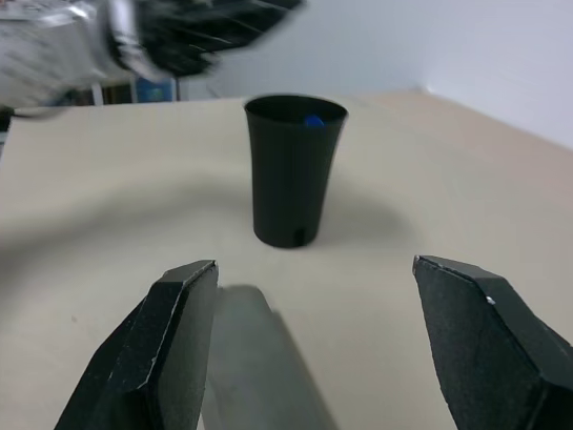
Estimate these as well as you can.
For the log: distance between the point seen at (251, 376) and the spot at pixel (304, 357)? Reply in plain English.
The Euclidean distance from the point seen at (251, 376) to the spot at pixel (304, 357) measures 1.5 in.
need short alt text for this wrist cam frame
Open gripper facing a black cup-shaped container on a pale tabletop
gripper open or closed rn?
open
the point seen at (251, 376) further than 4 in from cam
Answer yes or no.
yes
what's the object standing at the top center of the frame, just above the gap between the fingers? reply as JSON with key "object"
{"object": "black cup-shaped container"}
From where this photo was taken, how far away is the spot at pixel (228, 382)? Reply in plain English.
Relative to the camera, the spot at pixel (228, 382) sits at a depth of 8.6 in.
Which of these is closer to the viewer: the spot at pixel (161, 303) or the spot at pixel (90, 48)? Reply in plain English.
Of the spot at pixel (161, 303) and the spot at pixel (90, 48), nearest the camera position is the spot at pixel (161, 303).
